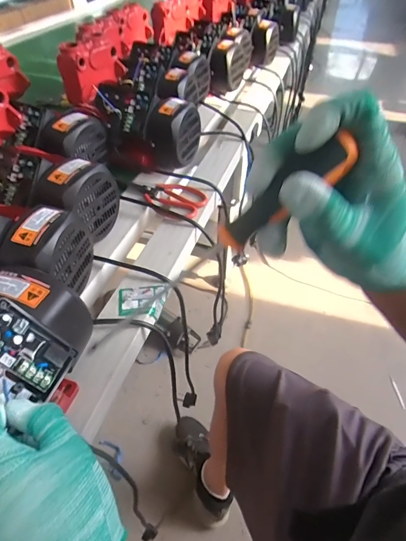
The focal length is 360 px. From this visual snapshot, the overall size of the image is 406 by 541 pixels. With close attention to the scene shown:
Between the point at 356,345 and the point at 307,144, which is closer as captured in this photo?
the point at 307,144

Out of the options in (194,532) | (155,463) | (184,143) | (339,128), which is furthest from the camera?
(155,463)

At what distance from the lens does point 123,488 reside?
39.01 inches

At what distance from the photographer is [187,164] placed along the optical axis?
73.1 cm

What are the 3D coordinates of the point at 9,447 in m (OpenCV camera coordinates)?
(-0.124, 0.113, 0.227)

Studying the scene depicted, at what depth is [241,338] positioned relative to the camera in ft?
4.42

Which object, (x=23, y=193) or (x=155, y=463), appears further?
(x=155, y=463)

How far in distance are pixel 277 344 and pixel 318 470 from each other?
2.773 ft

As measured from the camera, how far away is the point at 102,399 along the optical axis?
1.537 ft

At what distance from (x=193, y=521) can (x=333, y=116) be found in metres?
1.03

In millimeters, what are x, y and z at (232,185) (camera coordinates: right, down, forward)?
(94, -271, 1152)

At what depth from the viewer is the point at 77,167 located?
1.672ft

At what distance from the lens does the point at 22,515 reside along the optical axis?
21.0 cm

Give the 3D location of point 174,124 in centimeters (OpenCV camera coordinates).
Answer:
(-5.2, -26.9, 67.0)

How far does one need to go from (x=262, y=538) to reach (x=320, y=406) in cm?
20.9

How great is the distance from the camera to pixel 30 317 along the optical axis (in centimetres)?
32.8

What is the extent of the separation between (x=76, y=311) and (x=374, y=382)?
110.1 cm

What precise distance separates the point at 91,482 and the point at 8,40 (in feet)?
8.57

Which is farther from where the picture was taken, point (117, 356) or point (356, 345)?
point (356, 345)

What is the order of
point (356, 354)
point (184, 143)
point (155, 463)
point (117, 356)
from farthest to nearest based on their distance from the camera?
1. point (356, 354)
2. point (155, 463)
3. point (184, 143)
4. point (117, 356)

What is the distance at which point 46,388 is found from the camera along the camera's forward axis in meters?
0.32

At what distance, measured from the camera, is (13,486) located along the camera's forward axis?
0.692ft

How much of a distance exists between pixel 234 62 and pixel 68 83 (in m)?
0.49
